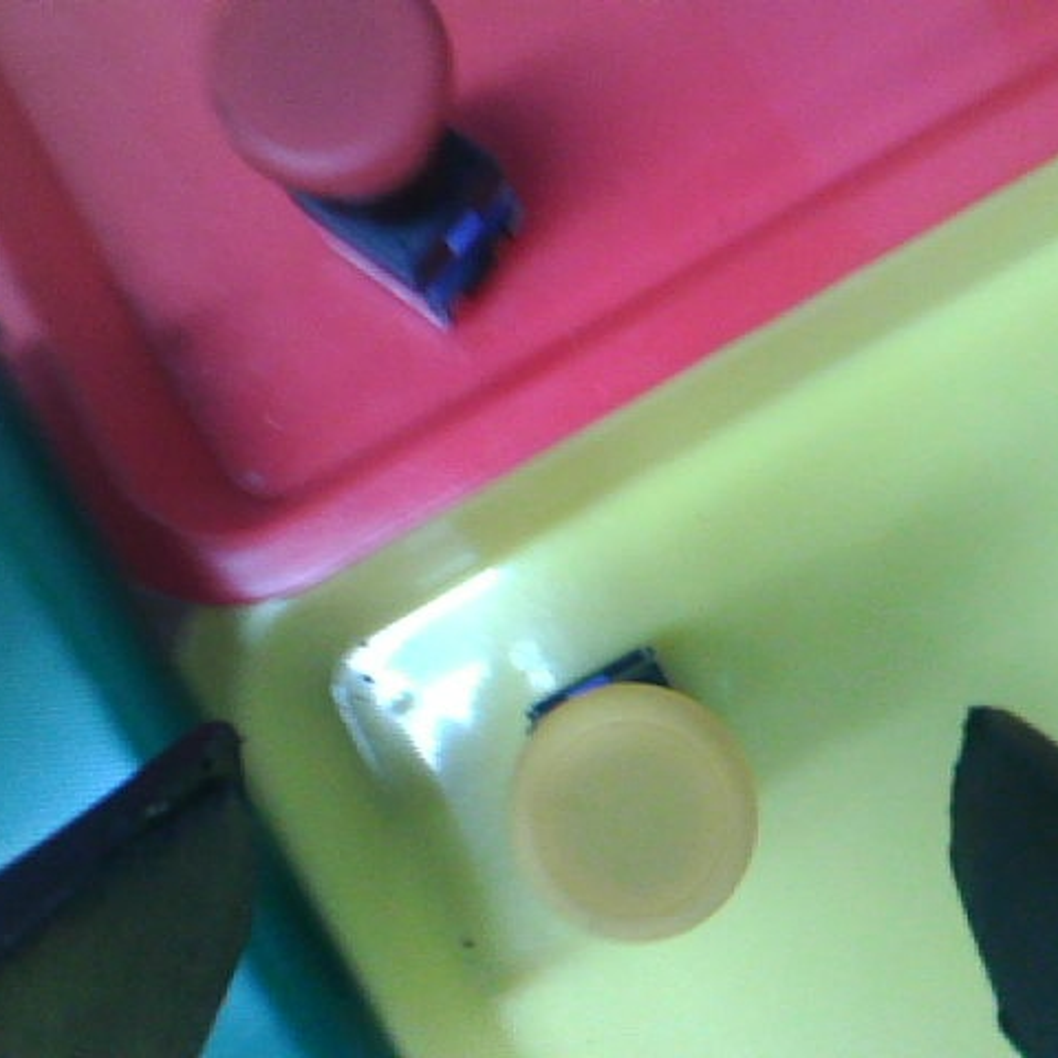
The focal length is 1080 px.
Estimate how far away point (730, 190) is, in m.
0.25
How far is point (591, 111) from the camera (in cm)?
25.3
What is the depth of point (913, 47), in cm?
25.1
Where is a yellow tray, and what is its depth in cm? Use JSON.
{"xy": [1003, 474], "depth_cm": 24.2}
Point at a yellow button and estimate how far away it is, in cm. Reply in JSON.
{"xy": [635, 787], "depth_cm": 16.6}
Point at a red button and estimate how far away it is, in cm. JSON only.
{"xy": [331, 89], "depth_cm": 17.2}
